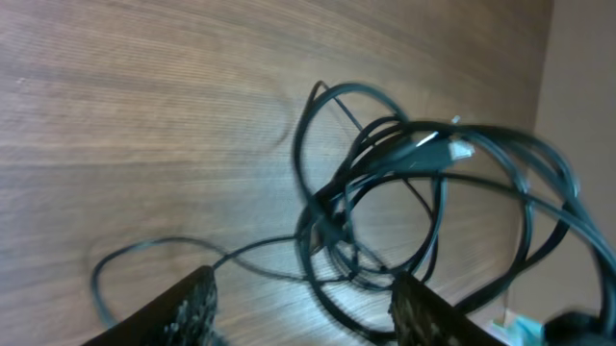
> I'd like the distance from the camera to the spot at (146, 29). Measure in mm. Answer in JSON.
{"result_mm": 219}
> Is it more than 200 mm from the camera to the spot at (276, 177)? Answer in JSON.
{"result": true}
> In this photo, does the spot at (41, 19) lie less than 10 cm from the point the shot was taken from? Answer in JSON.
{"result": false}
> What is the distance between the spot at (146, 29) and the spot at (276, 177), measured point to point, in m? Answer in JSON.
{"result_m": 0.160}
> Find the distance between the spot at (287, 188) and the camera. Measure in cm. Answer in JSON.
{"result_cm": 31.4}
